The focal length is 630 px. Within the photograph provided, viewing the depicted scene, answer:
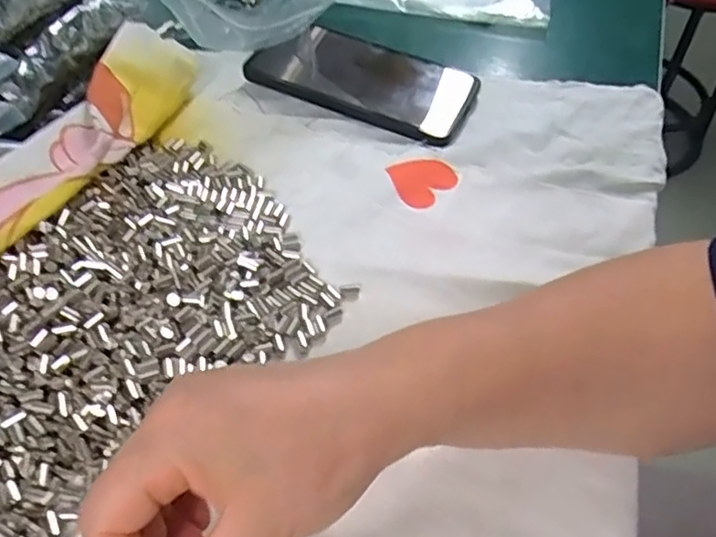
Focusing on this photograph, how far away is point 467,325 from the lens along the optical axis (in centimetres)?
24.4

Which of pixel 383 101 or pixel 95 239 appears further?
pixel 383 101

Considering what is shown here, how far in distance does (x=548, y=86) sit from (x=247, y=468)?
38.7 cm

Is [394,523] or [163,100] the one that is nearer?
[394,523]

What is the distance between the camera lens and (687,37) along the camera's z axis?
4.543 feet

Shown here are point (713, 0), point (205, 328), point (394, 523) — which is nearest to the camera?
point (394, 523)

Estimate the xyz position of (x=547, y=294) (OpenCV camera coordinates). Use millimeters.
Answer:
(79, 11, 263)

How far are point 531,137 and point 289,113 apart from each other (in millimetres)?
170

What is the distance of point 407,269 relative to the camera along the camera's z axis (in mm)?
361

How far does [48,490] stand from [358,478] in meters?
0.152

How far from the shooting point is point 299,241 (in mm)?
375

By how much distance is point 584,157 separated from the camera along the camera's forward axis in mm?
427

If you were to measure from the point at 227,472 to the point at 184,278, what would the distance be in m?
0.159

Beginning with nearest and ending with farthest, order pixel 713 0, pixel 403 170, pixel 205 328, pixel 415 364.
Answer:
pixel 415 364, pixel 205 328, pixel 403 170, pixel 713 0

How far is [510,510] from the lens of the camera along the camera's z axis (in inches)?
10.72

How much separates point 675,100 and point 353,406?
1796mm

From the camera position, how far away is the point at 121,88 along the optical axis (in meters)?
0.415

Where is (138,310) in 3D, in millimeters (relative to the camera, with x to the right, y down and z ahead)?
(-112, 21, 323)

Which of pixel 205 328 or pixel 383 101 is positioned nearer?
pixel 205 328

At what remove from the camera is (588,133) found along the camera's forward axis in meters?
0.445

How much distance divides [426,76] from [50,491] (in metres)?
0.353

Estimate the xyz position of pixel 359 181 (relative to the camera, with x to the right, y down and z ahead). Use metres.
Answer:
(0.001, -0.056, 0.405)

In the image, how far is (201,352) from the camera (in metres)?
0.317
